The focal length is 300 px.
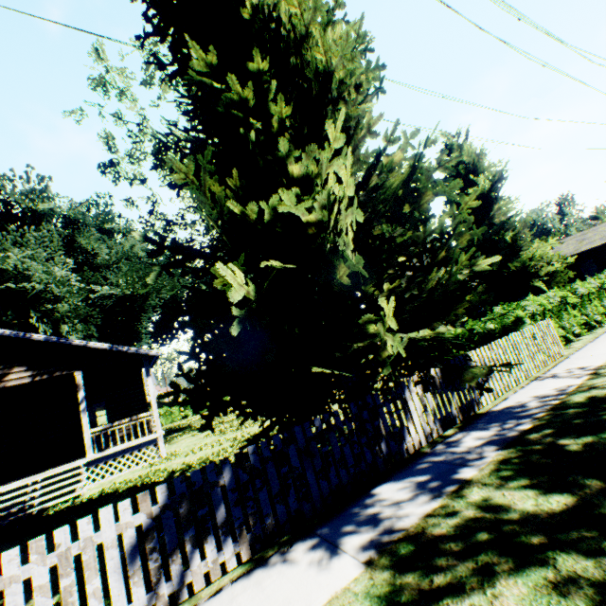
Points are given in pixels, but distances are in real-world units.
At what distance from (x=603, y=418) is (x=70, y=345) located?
53.9 ft

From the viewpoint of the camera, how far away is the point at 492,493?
3.59 metres

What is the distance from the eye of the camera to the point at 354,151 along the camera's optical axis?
633cm

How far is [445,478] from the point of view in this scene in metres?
4.27

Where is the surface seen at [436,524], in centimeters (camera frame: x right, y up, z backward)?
(147, -245, -335)

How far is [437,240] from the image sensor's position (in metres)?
5.61

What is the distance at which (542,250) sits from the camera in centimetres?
2633

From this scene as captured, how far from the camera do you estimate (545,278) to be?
25812mm

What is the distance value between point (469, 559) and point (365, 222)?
14.6 feet

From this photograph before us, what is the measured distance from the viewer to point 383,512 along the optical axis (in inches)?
153

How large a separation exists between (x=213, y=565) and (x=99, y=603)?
1.14 metres

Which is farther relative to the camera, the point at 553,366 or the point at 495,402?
the point at 553,366

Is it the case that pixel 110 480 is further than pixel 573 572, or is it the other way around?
pixel 110 480

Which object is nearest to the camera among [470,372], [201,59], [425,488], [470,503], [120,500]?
[470,503]

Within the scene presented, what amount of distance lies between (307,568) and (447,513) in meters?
1.68

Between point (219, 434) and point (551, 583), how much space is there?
14796 mm

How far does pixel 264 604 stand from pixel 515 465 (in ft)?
11.5

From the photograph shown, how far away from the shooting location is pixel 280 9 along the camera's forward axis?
6363 mm

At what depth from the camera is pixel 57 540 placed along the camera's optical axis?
10.0 ft

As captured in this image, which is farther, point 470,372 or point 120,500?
point 120,500

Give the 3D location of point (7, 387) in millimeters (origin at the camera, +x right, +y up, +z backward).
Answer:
(-11337, -3247, -11609)

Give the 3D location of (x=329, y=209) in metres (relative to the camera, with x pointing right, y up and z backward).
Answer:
(0.32, 1.13, -3.67)

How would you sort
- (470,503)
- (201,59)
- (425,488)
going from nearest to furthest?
1. (470,503)
2. (425,488)
3. (201,59)
